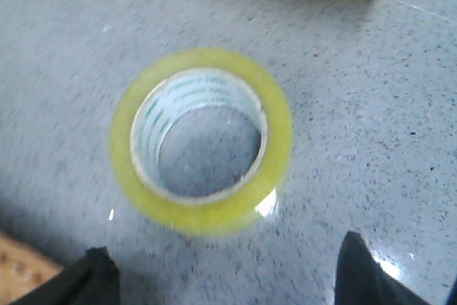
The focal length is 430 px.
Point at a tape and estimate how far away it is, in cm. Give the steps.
Position in the image: (191, 79)
Endpoints: (173, 228), (228, 50)
Span in the image = sqrt((228 - 173)**2 + (228 - 50)**2) = 186 px
Actual span ~ 11.3 cm
Distance from the camera = focal length * actual span / span in the image = 430 * 11.3 / 186 = 26.1 cm
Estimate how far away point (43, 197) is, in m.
0.310
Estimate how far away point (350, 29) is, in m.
0.310
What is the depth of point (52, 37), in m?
0.340
